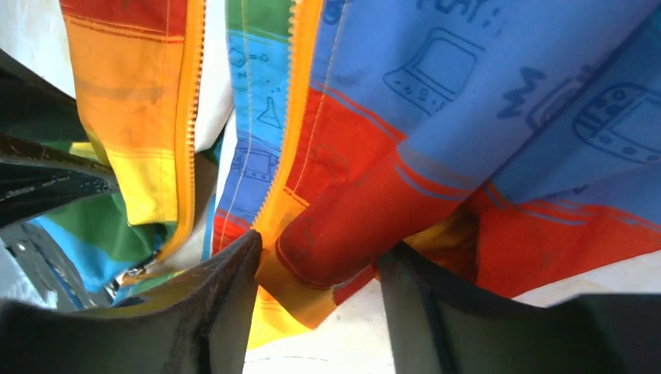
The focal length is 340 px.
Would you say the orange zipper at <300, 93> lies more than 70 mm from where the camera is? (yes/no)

Yes

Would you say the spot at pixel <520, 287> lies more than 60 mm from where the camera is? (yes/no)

Yes

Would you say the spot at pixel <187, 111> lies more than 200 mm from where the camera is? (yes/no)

No

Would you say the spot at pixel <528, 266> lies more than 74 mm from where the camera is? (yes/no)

Yes

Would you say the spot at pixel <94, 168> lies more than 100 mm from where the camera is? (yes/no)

Yes

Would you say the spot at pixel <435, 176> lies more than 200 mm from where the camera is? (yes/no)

No

